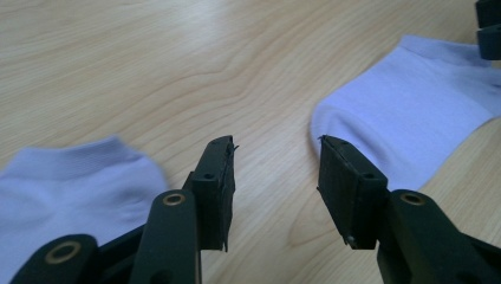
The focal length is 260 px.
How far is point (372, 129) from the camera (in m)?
0.17
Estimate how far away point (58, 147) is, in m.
0.15
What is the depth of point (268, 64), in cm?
19.6
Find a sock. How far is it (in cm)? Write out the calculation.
Pixel: (405, 111)
Endpoints: (369, 68), (448, 155)
Apparent size = sqrt((448 - 369)^2 + (155 - 68)^2) = 118 px
True size: about 8.3 cm
Depth = focal length * true size / apparent size = 260 * 8.3 / 118 = 18.3 cm
